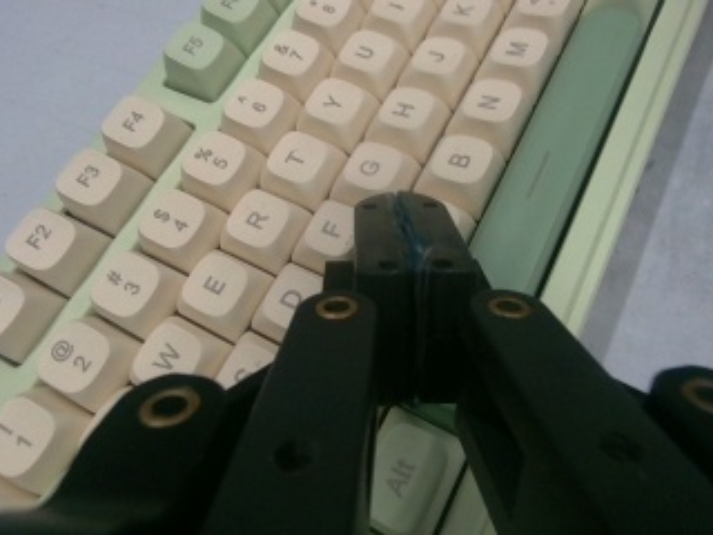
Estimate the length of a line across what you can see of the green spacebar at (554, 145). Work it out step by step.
Real span ≈ 1.7 cm
Edges: (524, 132), (591, 161)
Span in pixels = √((591 - 524)² + (161 - 132)²) = 73 px
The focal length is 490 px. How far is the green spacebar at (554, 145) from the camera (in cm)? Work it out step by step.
Depth = focal length × real span / span in pixels = 490 × 1.7 / 73 = 11.4 cm
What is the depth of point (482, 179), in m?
0.11
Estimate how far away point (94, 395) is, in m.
0.10
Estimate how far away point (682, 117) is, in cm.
14.2
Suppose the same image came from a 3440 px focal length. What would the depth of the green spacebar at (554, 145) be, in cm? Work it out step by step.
Depth = focal length × real span / span in pixels = 3440 × 1.7 / 73 = 80.1 cm
